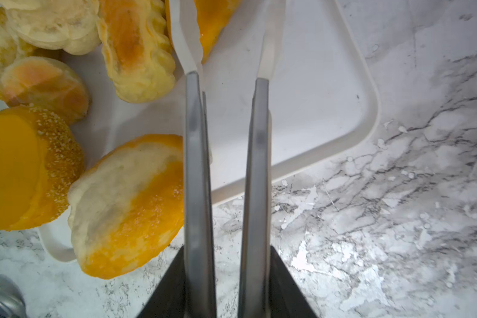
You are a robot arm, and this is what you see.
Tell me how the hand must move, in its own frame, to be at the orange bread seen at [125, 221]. It's 7.1 centimetres to the left, 2.7 centimetres down and 4.3 centimetres forward.
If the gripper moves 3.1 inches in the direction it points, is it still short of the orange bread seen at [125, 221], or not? nope
